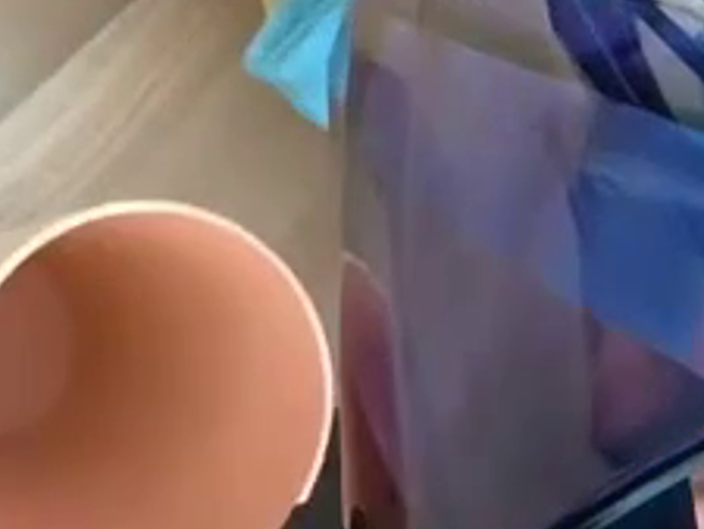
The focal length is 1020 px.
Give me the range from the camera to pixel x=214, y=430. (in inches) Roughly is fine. About 9 in from the camera.
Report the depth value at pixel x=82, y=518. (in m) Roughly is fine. It's about 0.22 m away.
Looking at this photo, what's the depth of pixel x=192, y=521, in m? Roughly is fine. 0.21 m.
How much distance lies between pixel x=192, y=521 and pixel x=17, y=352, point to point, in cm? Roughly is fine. Around 12 cm, point to point.
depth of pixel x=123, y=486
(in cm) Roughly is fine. Looks like 23 cm.
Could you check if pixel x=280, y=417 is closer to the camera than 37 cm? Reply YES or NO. YES
